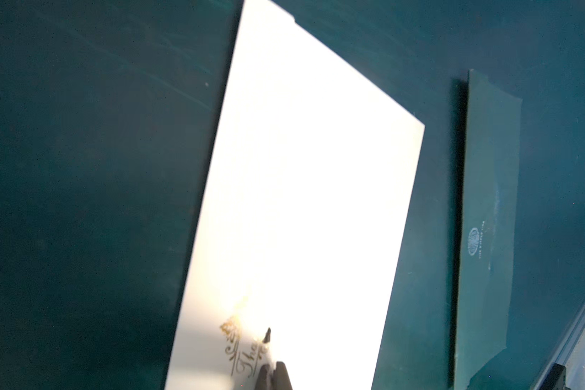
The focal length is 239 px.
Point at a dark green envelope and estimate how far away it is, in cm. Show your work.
Location: (487, 230)
Opposite edges: (478, 372), (495, 86)
Apparent size = √((495 - 478)² + (372 - 86)²) = 287 px
Actual size ≈ 21.6 cm
Depth = focal length · actual size / apparent size = 239 · 21.6 / 287 = 18.0 cm
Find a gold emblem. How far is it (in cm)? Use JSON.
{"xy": [236, 344], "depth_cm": 9.2}
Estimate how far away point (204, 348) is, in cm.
8.6
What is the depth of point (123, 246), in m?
0.072
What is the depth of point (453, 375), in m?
0.183
